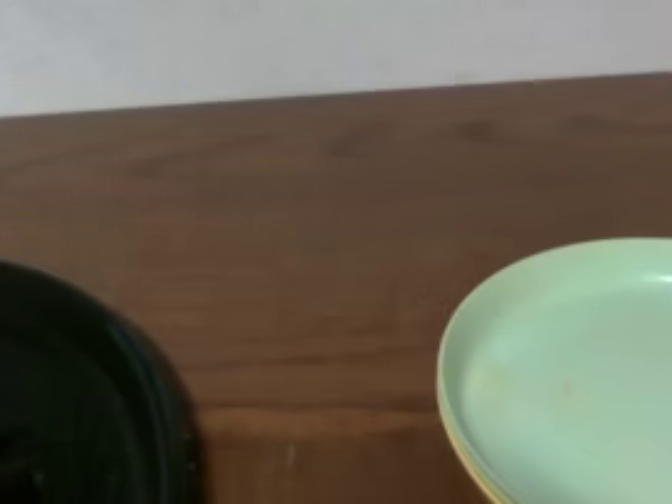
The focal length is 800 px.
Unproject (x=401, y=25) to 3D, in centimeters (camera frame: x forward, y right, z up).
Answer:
(58.1, 4.7, 16.5)

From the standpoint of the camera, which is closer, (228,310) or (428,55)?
(228,310)

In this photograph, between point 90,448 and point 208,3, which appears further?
point 208,3

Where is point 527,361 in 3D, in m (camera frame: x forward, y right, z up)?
(0.338, 0.078, -0.045)

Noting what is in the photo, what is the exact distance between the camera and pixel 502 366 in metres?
0.336

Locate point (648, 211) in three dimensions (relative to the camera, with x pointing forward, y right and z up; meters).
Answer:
(0.445, 0.169, 0.023)

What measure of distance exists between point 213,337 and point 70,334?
0.216ft

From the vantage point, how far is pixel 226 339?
0.375 meters

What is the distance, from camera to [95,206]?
48.7 cm

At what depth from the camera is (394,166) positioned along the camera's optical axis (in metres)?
0.506

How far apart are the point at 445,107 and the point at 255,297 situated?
243mm

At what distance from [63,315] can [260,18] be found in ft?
0.967

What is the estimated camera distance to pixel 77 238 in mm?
458

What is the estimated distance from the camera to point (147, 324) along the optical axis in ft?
1.270

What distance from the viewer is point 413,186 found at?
484mm

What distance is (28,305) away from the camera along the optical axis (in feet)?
1.251

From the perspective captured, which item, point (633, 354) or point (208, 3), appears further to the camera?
point (208, 3)

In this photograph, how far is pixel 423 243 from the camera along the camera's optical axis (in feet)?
1.419

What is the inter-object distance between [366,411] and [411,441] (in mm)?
23

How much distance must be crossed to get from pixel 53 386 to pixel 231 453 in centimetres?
9.0

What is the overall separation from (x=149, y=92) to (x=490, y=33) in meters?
0.260

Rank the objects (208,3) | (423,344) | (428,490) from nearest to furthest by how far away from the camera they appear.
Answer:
(428,490) < (423,344) < (208,3)

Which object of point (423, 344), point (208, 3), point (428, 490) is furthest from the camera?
point (208, 3)
